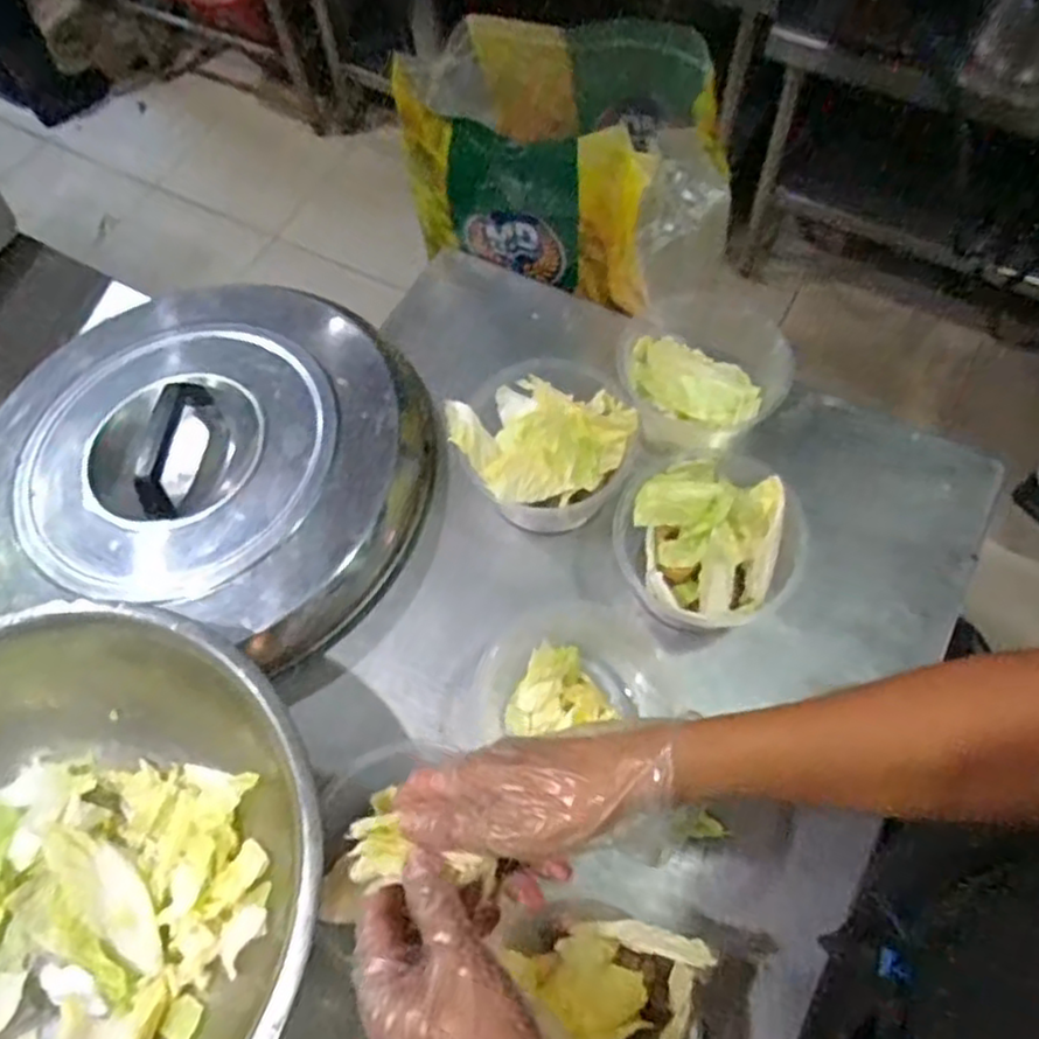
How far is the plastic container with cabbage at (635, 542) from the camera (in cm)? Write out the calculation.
Edge pixels: (611, 540), (806, 540)
Actual size ≈ 15.9 cm
Apparent size = 806 − 611 = 195 px
Focal length ≈ 810 px
Depth = focal length × actual size ÷ apparent size = 810 × 15.9 ÷ 195 = 66.0 cm
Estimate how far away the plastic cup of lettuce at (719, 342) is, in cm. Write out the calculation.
Edge pixels: (618, 371), (794, 371)
Actual size ≈ 16.0 cm
Apparent size = 794 − 618 = 176 px
Depth = focal length × actual size ÷ apparent size = 810 × 16.0 ÷ 176 = 73.6 cm
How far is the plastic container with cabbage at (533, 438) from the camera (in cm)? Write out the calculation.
Edge pixels: (494, 375), (593, 517)
Actual size ≈ 14.7 cm
Apparent size = √((593 − 494)² + (517 − 375)²) = 173 px
Depth = focal length × actual size ÷ apparent size = 810 × 14.7 ÷ 173 = 68.8 cm
